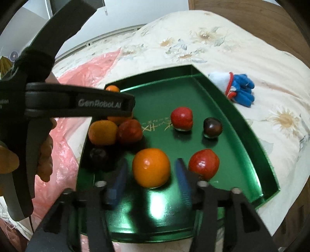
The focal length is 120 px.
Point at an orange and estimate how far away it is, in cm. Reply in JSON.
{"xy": [151, 167], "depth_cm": 10.0}
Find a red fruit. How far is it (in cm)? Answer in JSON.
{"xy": [203, 164], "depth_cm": 10.3}
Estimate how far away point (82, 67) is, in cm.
45.7
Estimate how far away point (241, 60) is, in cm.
25.3
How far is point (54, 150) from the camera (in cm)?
17.5
